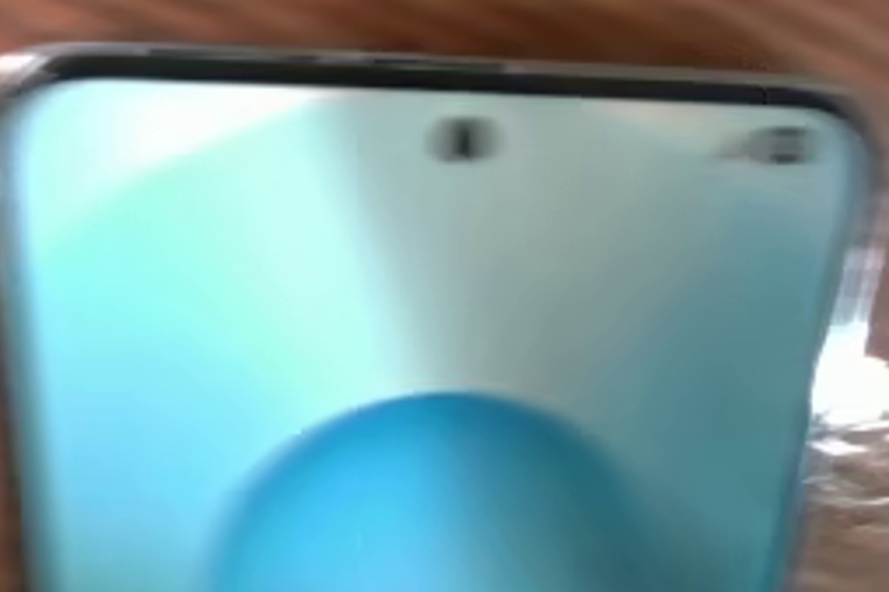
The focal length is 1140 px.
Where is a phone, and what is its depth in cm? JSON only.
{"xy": [411, 306], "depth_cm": 9.0}
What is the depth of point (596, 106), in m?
0.087
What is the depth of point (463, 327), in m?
0.092
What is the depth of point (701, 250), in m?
0.093
